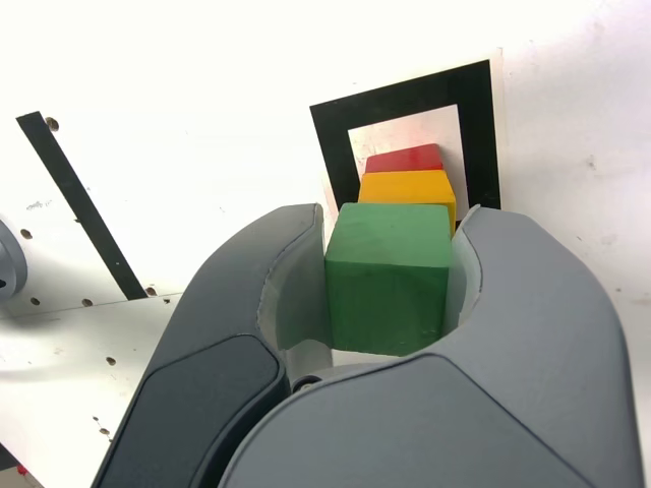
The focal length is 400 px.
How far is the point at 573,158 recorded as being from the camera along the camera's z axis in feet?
0.718

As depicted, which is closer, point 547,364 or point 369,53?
point 547,364

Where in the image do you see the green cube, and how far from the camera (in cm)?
[389, 281], 11.2 cm

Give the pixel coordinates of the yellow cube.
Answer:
(408, 187)

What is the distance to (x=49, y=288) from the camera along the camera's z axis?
0.330m

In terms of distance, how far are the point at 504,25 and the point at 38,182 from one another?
31.1 centimetres

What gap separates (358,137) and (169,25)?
0.121 meters

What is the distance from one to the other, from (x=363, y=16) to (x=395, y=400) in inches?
7.89

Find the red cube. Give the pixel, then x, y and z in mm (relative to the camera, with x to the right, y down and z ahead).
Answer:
(406, 158), at (46, -48, 218)

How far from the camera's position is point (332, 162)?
0.241 metres

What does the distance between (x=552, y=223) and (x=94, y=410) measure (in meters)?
0.452

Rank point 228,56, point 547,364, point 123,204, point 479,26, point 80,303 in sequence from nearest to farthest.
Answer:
point 547,364, point 479,26, point 228,56, point 123,204, point 80,303

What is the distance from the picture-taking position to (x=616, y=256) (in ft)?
0.796

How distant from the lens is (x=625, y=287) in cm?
25.2

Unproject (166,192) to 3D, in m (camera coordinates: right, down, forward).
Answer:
(-0.106, -0.035, 0.268)

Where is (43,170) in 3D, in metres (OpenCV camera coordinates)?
(-0.195, -0.052, 0.274)

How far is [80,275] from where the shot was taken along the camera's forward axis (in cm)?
31.7

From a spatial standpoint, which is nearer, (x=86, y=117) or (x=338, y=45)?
(x=338, y=45)

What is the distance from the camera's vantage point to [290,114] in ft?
0.756

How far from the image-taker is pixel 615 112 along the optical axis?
0.205m
